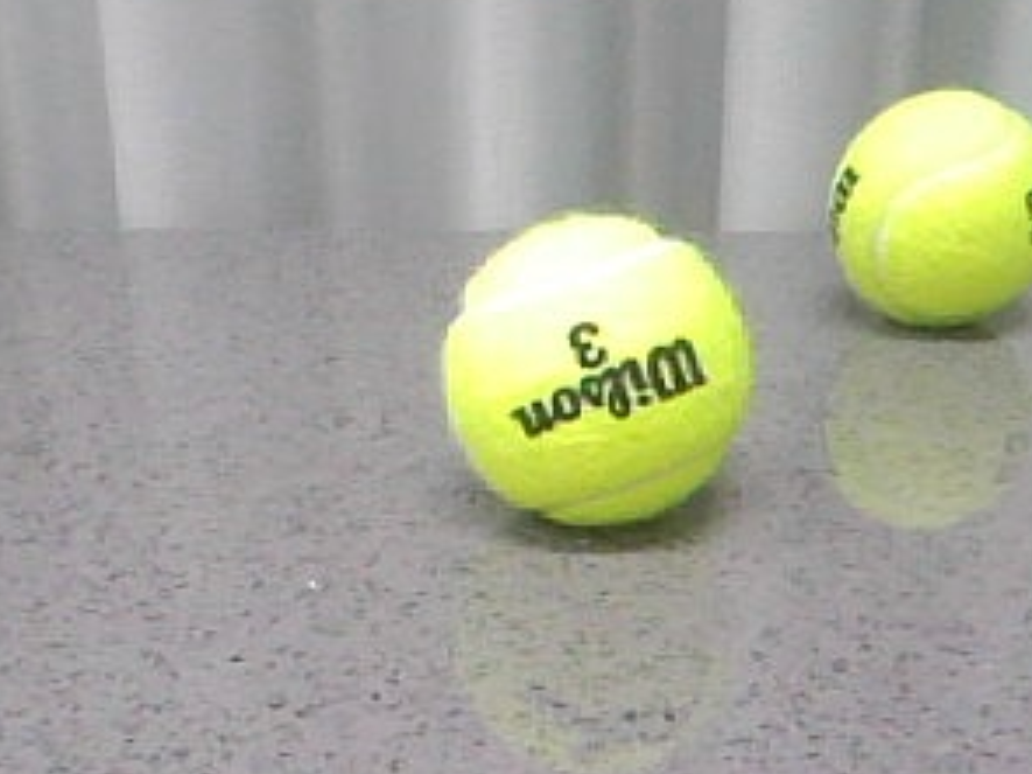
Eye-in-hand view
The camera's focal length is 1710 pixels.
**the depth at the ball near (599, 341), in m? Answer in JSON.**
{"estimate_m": 0.35}

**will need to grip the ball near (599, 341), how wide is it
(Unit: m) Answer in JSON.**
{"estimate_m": 0.06}

